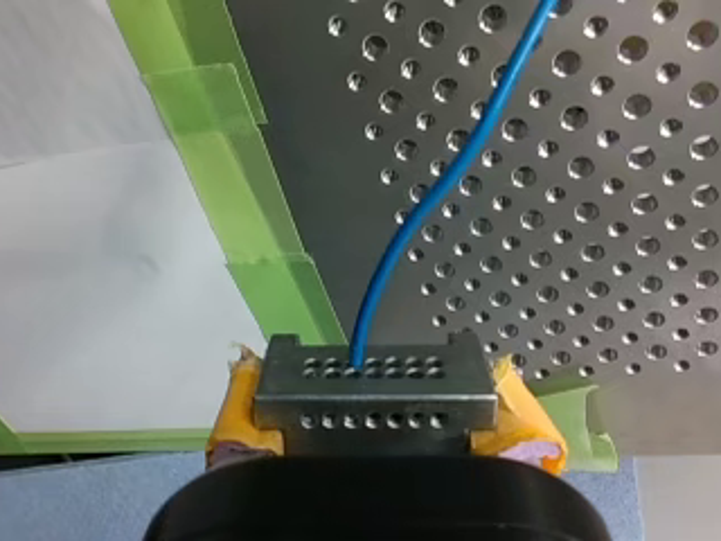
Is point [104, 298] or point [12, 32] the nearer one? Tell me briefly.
Looks like point [12, 32].
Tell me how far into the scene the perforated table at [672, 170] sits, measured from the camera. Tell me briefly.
24.5 centimetres from the camera.
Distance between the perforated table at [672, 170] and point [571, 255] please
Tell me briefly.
It comes to 5.0 centimetres.
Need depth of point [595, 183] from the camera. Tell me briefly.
25.2 centimetres or so.
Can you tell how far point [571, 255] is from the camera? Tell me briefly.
Point [571, 255] sits about 27.6 centimetres away.
